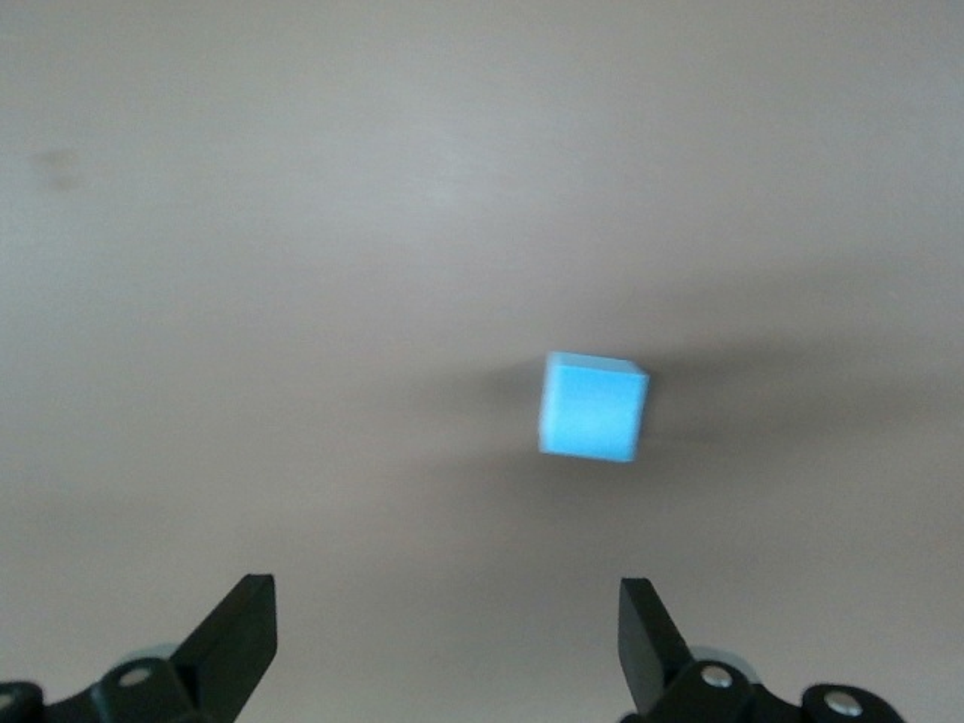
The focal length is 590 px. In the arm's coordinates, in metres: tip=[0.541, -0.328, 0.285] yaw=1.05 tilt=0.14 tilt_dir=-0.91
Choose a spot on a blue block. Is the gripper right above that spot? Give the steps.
Blue block: at (594, 395)
Going straight down, the gripper lands at: (493, 367)
Error right in the picture ≈ 0.072 m
Error up in the picture ≈ -0.014 m
Picture right, in the arm's axes = (cos(yaw), sin(yaw)) = (cos(1.05), sin(1.05)) = (0.498, 0.867)
Picture up, in the arm's axes = (-sin(yaw), cos(yaw)) = (-0.867, 0.498)
Move = error right × picture right + error up × picture up = 0.072 × (0.498, 0.867) + (-0.014) × (-0.867, 0.498) = (0.048, 0.055) m
Goal = tip + move = (0.541, -0.328) + (0.048, 0.055) = (0.589, -0.273) m
Length of the move = √(0.048² + 0.055²) = 0.073 m
Lined up (within 0.02 m)? 0.073 ≥ 0.02, so no
